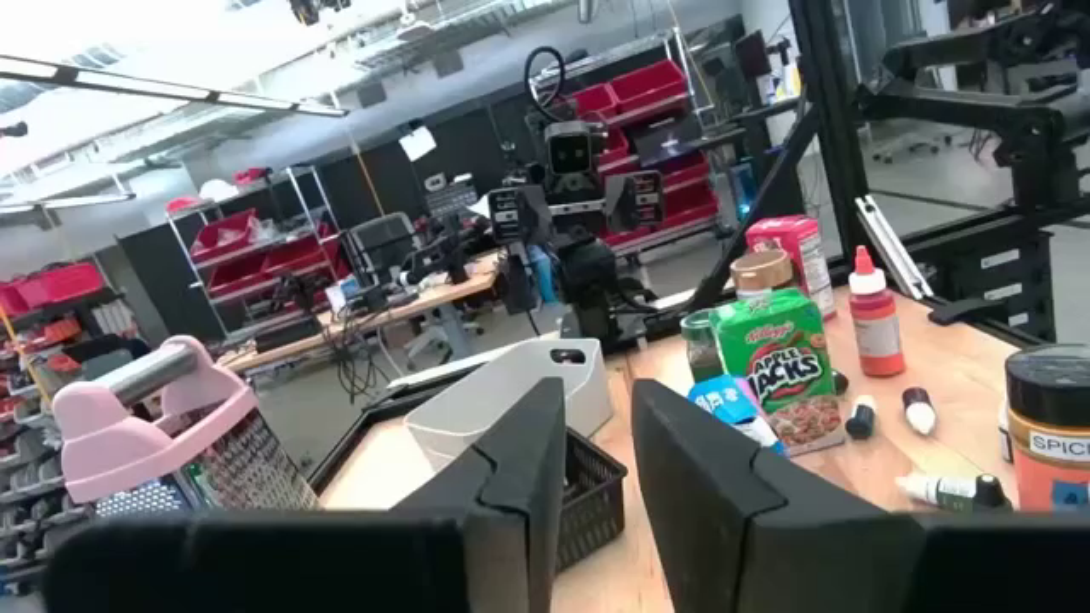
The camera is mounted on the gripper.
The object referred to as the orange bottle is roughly twelve centimetres long.
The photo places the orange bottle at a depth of forty-eight centimetres.
